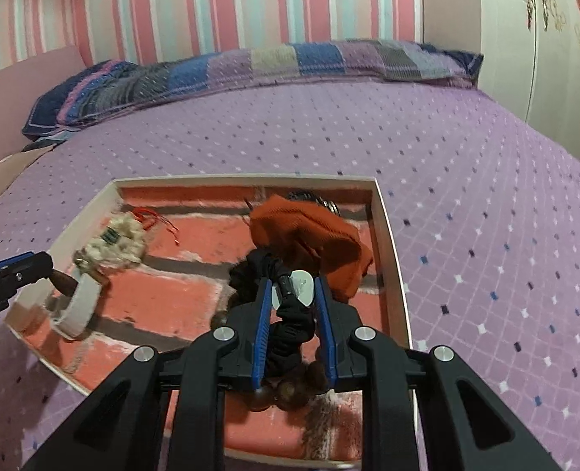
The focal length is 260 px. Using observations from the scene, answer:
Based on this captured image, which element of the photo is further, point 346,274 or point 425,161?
point 425,161

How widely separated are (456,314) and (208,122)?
56.4 cm

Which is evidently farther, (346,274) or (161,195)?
(161,195)

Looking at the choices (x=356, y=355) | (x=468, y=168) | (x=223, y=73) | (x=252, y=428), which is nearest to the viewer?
(x=356, y=355)

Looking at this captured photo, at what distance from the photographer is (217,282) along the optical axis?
0.20m

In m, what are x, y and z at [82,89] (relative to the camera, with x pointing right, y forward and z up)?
(-1.055, 0.848, 0.720)

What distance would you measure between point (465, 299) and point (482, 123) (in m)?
0.54

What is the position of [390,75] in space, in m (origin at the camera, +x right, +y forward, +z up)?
(0.379, 0.790, 0.589)

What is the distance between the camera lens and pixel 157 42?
112.2cm

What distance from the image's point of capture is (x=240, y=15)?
1.06 m

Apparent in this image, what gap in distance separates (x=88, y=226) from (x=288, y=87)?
717mm

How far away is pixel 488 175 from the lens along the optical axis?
295mm

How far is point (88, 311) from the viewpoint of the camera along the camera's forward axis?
0.16 meters

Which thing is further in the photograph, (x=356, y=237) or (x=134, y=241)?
(x=134, y=241)

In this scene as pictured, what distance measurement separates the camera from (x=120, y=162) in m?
0.42

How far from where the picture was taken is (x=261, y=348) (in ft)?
0.25

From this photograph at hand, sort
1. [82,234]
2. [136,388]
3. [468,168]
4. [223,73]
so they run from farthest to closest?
[223,73], [468,168], [82,234], [136,388]

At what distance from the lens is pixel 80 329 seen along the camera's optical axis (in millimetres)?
149

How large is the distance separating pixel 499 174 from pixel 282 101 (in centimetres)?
53.1

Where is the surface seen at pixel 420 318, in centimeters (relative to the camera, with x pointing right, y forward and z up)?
(9.5, 16.7, -6.2)

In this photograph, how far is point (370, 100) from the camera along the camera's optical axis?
0.58 meters

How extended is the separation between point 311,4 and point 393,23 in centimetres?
49.6
